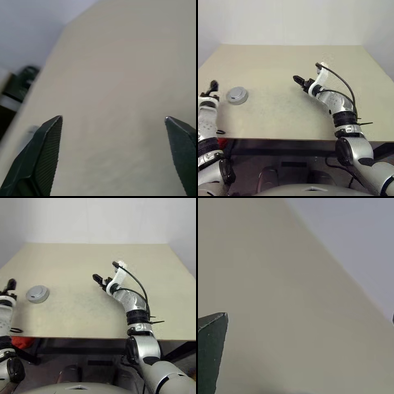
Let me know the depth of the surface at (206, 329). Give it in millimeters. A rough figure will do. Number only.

78

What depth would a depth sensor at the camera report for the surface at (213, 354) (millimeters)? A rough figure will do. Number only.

82

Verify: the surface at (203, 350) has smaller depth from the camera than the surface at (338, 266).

yes

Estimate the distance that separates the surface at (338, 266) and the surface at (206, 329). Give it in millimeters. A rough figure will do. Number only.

630

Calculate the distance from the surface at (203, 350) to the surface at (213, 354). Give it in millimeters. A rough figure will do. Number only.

9

